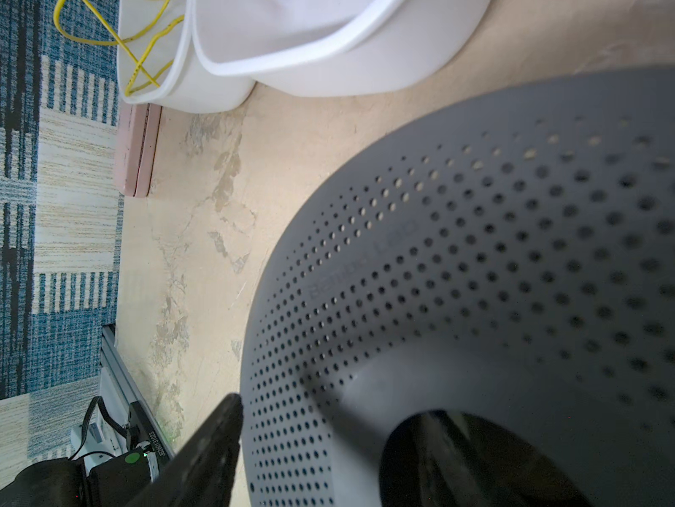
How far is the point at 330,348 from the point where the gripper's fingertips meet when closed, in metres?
0.02

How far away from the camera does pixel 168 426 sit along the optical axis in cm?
34.9

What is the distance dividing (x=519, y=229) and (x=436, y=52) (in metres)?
0.09

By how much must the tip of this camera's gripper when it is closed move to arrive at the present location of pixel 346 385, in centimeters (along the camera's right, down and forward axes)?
(0.7, -1.0, -0.2)

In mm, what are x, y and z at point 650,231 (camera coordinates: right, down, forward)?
(54, -4, 51)

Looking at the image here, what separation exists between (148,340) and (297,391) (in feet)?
1.26

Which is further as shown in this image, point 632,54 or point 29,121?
point 29,121

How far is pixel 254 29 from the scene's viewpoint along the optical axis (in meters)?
0.18

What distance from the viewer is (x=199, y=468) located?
2.54 inches

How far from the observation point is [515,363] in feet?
0.21

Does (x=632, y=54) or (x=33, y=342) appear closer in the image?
(x=632, y=54)

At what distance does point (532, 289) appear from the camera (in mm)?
62

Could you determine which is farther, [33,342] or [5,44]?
[33,342]

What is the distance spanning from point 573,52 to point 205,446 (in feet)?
0.56

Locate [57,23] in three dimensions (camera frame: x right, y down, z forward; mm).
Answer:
(-364, -279, 352)

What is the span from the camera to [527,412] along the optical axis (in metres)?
0.06

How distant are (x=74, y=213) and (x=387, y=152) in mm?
623

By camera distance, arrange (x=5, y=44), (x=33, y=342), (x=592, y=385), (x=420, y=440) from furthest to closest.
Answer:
(x=33, y=342)
(x=5, y=44)
(x=420, y=440)
(x=592, y=385)

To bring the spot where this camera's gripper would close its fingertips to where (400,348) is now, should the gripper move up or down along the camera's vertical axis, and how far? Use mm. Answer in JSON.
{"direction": "up", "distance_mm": 25}

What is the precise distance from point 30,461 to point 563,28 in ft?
2.96

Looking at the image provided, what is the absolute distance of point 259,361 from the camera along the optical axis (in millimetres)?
122

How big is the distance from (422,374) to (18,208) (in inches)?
25.20

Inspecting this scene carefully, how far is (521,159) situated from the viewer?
0.06m

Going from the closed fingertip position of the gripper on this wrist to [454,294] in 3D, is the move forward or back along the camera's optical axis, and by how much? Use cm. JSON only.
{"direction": "back", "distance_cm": 2.3}

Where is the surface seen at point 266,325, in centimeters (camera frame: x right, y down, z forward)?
(-3.0, 2.8, 11.8)

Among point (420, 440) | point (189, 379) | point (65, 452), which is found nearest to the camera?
point (420, 440)

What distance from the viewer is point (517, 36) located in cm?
12.0
